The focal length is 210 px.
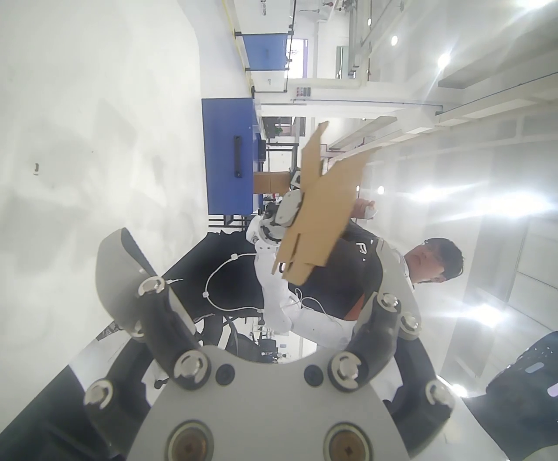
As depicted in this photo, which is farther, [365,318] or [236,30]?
[236,30]

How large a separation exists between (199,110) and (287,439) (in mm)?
736

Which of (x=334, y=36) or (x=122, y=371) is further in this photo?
(x=334, y=36)

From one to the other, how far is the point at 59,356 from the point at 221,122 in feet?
2.311

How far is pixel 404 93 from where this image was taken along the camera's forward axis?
17.163 feet

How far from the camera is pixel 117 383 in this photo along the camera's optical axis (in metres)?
0.068

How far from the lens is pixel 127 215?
32.0 cm

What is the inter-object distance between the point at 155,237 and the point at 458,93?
24.047 feet

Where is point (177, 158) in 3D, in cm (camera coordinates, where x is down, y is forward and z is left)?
(-17.0, 49.0, 22.3)

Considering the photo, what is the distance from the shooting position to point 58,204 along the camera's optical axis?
209 mm

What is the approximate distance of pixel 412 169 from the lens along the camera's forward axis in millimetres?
6037

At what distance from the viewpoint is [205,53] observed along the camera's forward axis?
246.5cm

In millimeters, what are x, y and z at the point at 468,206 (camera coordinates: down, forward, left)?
(-546, 4516, -4510)

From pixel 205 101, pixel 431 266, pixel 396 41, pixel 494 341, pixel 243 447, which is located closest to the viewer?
pixel 243 447

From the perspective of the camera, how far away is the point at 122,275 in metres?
0.085

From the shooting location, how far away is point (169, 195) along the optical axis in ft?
1.491

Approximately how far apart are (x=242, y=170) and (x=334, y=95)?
6.239 m

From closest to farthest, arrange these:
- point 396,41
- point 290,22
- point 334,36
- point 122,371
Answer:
point 122,371, point 290,22, point 396,41, point 334,36

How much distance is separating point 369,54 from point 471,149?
3514 millimetres

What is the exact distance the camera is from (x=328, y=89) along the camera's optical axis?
220.19 inches

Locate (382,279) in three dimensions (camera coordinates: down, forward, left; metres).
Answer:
(0.022, 0.093, -0.050)

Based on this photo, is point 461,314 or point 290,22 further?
point 461,314

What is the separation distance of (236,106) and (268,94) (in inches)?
243.27
